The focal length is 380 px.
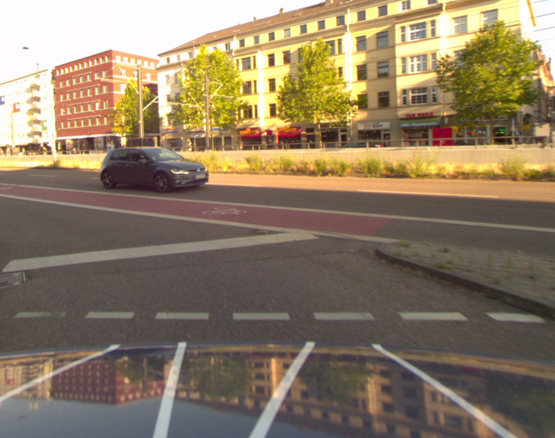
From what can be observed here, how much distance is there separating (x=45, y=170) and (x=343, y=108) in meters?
30.0

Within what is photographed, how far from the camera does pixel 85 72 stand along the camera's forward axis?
68.0 meters

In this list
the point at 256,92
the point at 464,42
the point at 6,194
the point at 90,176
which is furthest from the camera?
the point at 256,92

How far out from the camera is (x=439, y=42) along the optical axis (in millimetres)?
41202

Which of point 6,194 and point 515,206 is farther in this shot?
point 6,194

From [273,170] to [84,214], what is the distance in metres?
8.78

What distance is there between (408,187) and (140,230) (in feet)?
27.1

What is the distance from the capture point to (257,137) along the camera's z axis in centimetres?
5875

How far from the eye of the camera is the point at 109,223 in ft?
25.4

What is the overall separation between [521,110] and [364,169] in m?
33.5

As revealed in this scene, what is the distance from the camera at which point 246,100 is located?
50.7 meters

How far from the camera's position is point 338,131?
1902 inches

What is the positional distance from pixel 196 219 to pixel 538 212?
263 inches

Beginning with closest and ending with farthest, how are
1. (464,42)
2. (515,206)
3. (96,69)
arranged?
(515,206), (464,42), (96,69)

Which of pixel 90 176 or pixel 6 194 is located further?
pixel 90 176

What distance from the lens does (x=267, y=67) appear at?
1986 inches

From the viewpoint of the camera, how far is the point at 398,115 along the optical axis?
1772 inches

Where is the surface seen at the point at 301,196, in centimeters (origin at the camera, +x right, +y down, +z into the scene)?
(56, -66, 1106)

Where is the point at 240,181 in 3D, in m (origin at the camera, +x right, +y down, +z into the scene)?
(-1.46, -1.43, 14.58)

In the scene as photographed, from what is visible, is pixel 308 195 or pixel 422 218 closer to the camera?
pixel 422 218

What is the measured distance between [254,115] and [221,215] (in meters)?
45.8

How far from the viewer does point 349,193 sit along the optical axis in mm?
11455

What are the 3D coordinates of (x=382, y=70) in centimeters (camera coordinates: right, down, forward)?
(1295, -1910, 5061)
